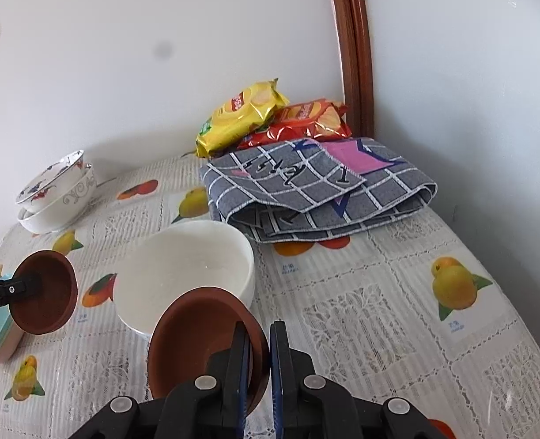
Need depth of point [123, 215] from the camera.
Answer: It's roughly 16 inches from the lens.
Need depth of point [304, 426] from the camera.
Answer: It's roughly 2 inches from the lens.
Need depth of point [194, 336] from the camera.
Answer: It's roughly 5 inches from the lens.
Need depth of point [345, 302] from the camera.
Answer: It's roughly 9 inches from the lens.
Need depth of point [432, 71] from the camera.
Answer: It's roughly 14 inches from the lens.
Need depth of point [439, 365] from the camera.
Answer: It's roughly 6 inches from the lens.
